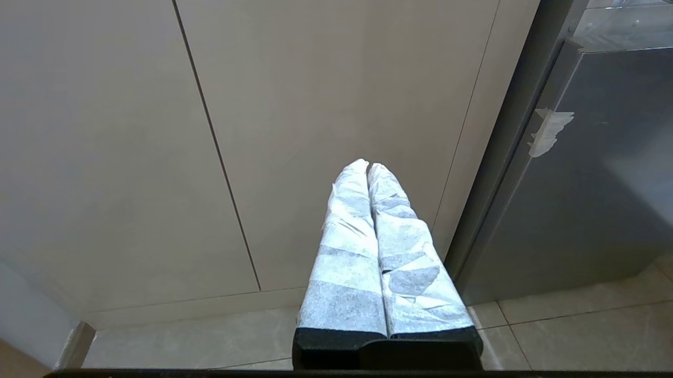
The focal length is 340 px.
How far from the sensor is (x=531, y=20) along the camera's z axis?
542mm

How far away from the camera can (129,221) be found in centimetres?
71.2

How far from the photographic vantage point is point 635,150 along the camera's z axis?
65.4cm

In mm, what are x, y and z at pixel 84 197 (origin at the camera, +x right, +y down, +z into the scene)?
(-479, 11, 648)

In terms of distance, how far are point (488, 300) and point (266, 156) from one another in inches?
33.31

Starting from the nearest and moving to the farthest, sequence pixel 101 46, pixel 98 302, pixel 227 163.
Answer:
pixel 101 46 < pixel 227 163 < pixel 98 302

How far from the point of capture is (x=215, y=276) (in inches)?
35.67

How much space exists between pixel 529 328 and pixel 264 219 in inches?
33.53

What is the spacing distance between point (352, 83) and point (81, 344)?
1.058 metres

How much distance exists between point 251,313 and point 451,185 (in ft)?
2.345

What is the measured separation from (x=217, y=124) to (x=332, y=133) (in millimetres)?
199

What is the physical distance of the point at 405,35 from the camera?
0.524 m

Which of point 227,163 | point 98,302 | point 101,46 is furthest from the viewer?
point 98,302

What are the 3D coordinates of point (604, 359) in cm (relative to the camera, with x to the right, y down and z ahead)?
(74.8, 46.7, 93.8)

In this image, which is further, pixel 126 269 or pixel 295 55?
pixel 126 269

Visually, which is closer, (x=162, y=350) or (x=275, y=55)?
(x=275, y=55)

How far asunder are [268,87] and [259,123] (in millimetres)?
69

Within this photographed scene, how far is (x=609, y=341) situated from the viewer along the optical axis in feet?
3.195

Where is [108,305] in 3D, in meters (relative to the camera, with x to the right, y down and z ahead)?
(-0.623, 0.312, 0.930)

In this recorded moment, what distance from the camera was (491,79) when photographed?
1.986ft

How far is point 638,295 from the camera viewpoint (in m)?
1.066

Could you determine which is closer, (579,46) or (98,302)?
(579,46)

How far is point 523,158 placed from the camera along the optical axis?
2.124 ft
